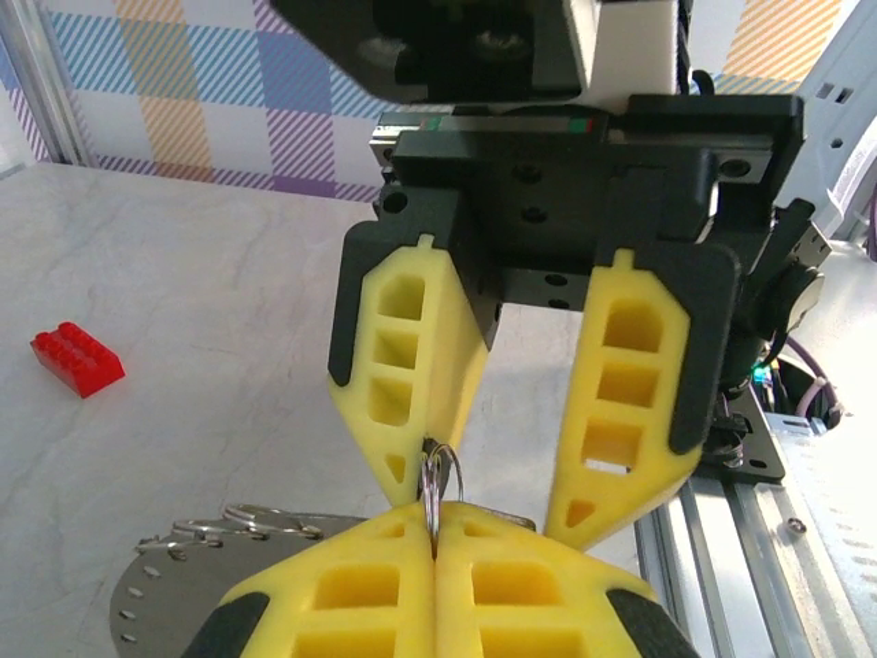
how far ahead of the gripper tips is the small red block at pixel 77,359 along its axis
About 25.9 cm, forward only.
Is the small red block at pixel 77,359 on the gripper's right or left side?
Pretty sure it's left.
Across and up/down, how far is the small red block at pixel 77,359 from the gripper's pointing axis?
Move 24.7 cm left and 10.9 cm down.
